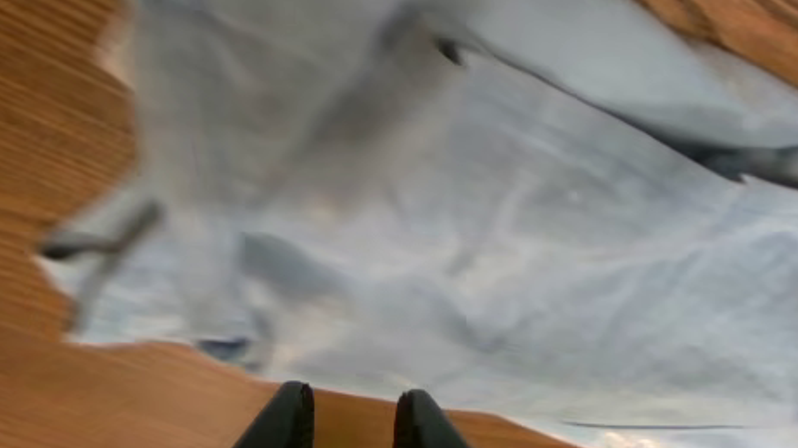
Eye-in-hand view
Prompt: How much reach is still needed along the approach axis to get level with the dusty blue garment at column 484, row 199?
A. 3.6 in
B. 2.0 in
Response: A. 3.6 in

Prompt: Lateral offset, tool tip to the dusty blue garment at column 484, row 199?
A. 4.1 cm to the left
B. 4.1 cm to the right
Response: B. 4.1 cm to the right

